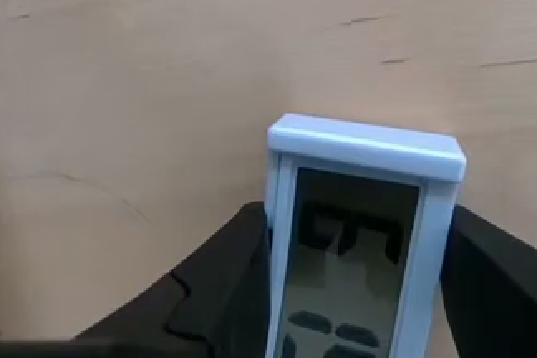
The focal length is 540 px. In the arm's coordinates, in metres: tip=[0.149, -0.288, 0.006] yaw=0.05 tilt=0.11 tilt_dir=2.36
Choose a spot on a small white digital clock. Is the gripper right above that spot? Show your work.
Small white digital clock: at (362, 183)
Where the gripper would land: (352, 229)
Error right in the image ≈ 0.001 m
Error up in the image ≈ 0.015 m
Image right, in the arm's axes = (cos(yaw), sin(yaw)) = (cos(0.05), sin(0.05)) = (0.999, 0.050)
Image up, in the arm's axes = (-sin(yaw), cos(yaw)) = (-0.050, 0.999)
Move = error right × image right + error up × image up = 0.001 × (0.999, 0.050) + 0.015 × (-0.050, 0.999) = (0.000, 0.015) m
Goal = tip + move = (0.149, -0.288) + (0.000, 0.015) = (0.149, -0.273) m
Length of the move = √(0.000² + 0.015²) = 0.015 m
Lined up (within 0.02 m)? 0.015 < 0.02, so yes
